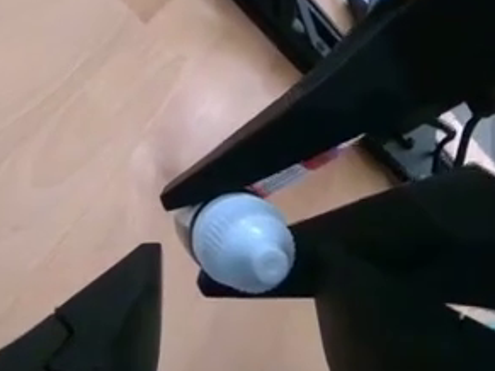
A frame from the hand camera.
Query: I'm about to grab the white cap at 242,240. How wide is it, in centimeters?
Result: Approx. 2.0 centimeters
Query: Guess how far the white cap at 242,240 is from the lens. (Unit: centimeters)
Result: Approx. 10.6 centimeters
